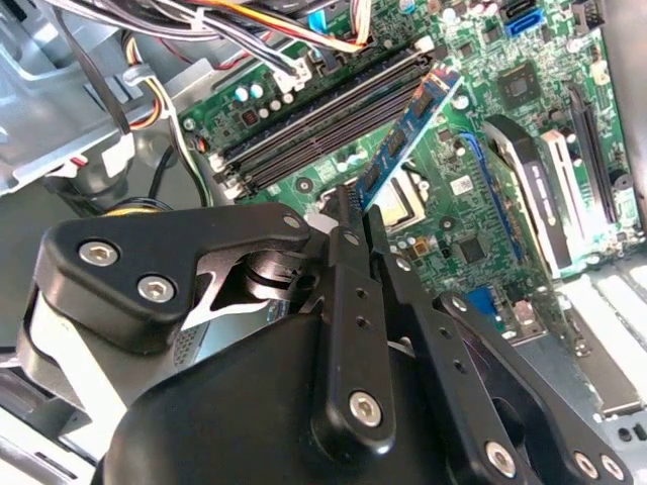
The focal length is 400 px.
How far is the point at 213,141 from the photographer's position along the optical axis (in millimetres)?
266

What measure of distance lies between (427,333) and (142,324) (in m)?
0.061

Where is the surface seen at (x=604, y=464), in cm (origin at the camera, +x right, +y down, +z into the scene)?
(5.8, 4.6, 8.1)

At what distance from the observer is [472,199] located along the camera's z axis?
0.276 meters

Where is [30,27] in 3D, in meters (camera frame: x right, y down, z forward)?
(-0.176, -0.128, 0.239)

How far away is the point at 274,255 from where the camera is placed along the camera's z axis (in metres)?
0.112

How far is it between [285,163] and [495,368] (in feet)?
0.639

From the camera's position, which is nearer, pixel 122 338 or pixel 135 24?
pixel 122 338

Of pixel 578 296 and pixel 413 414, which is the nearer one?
pixel 413 414

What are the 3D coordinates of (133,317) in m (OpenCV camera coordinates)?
(-0.033, 0.014, 0.069)

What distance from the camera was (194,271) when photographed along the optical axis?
8.3cm

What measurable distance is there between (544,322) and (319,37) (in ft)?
0.806

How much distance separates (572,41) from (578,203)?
3.90 inches

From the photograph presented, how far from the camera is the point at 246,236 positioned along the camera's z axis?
0.101 metres

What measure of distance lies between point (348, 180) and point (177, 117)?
0.384 feet

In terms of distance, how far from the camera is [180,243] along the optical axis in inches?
3.42

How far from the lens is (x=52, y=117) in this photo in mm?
166

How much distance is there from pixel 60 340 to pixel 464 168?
24.8 cm

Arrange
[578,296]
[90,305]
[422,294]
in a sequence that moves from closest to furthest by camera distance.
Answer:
[90,305], [422,294], [578,296]

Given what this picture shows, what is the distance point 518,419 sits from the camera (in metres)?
0.095

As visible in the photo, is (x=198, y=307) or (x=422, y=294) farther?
(x=422, y=294)

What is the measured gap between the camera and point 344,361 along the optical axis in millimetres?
73

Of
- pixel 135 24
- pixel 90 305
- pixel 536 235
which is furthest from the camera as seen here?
pixel 536 235
